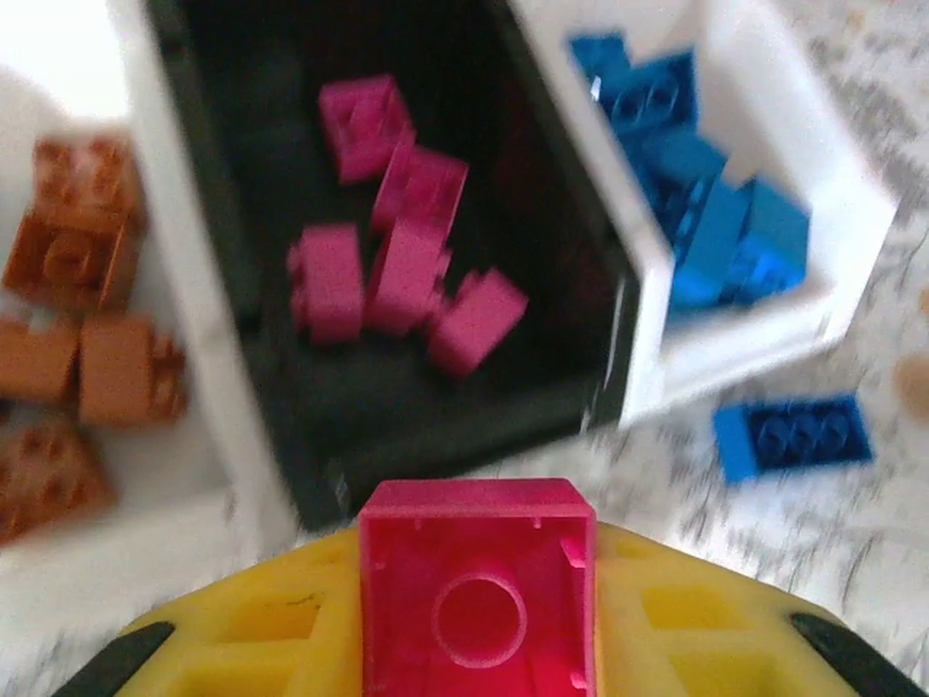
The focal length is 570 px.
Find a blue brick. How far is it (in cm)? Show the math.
Position in the image: (799, 434)
Edges: (719, 446), (863, 424)
Span in the image = √((863 - 719)² + (446 - 424)²) = 146 px
Physical span ≈ 6.6 cm
Depth = focal length × physical span / span in the image = 570 × 6.6 / 146 = 25.8 cm
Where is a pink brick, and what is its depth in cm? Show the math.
Position in the image: (479, 567)
Edges: (362, 588), (592, 588)
Span in the image = 592 - 362 = 230 px
Physical span ≈ 3.0 cm
Depth = focal length × physical span / span in the image = 570 × 3.0 / 230 = 7.4 cm
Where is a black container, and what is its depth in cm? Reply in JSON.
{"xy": [359, 414], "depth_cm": 21.9}
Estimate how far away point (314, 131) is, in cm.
24.9
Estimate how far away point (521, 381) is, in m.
0.238
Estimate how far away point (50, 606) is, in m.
0.151
